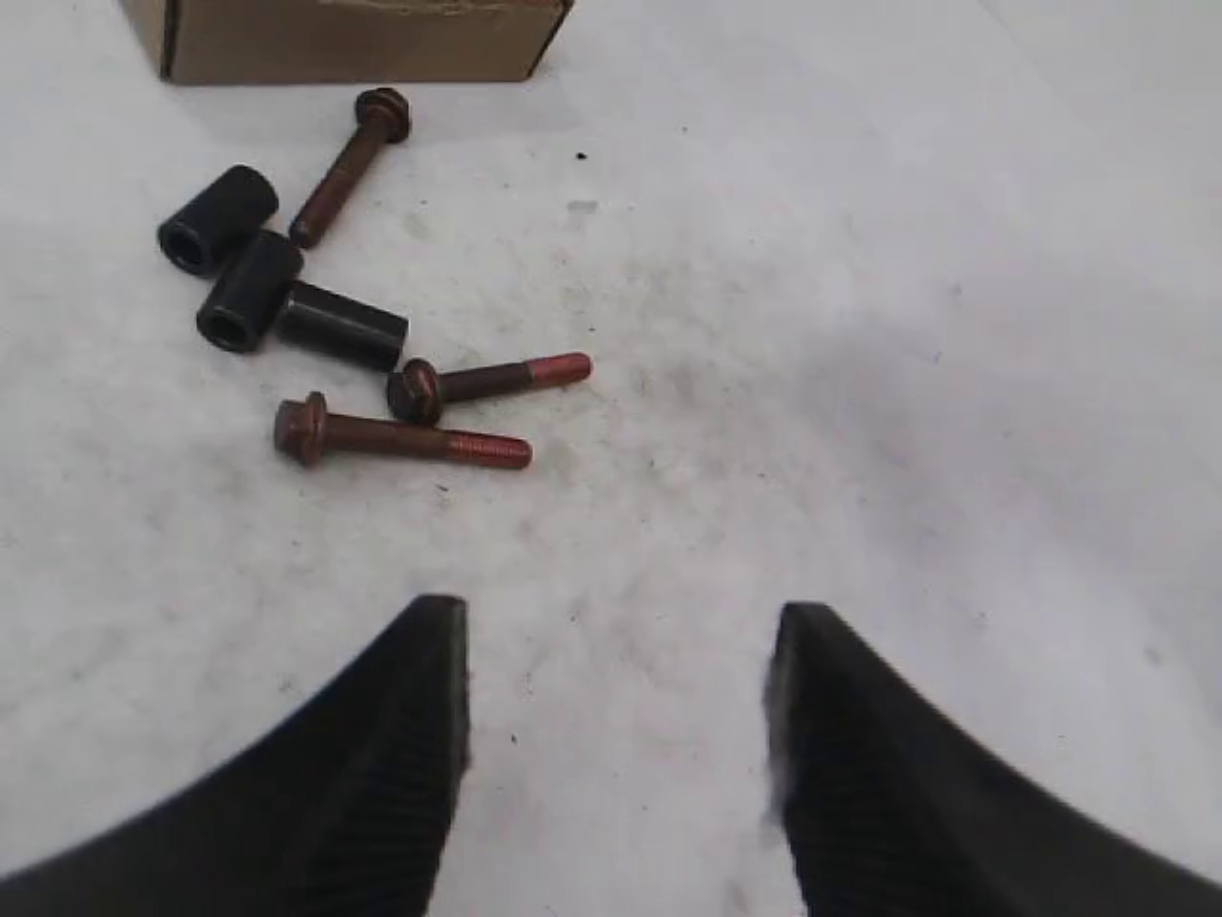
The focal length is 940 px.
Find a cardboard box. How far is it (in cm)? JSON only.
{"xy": [205, 42], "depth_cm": 30.2}
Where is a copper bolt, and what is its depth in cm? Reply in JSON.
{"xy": [417, 392], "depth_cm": 27.0}
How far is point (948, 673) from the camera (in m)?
0.328
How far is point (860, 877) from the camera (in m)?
0.090
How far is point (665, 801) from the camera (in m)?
0.255
